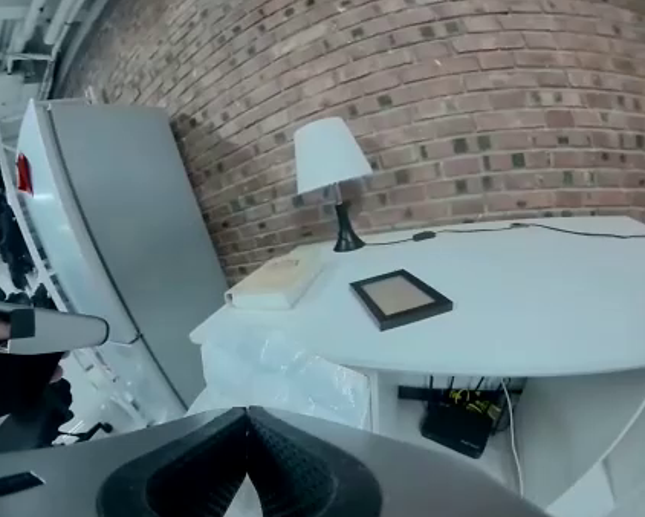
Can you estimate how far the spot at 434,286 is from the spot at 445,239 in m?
That's roughly 0.276 m.

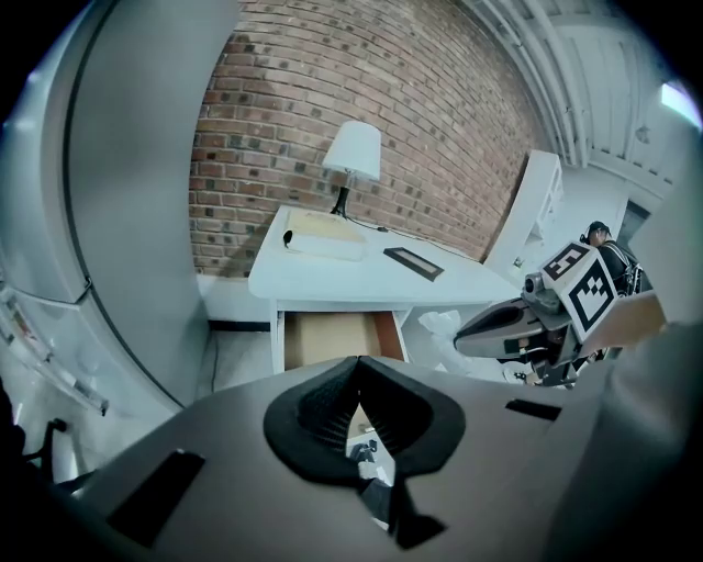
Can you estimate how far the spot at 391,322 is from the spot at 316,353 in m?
That's roughly 0.215 m.

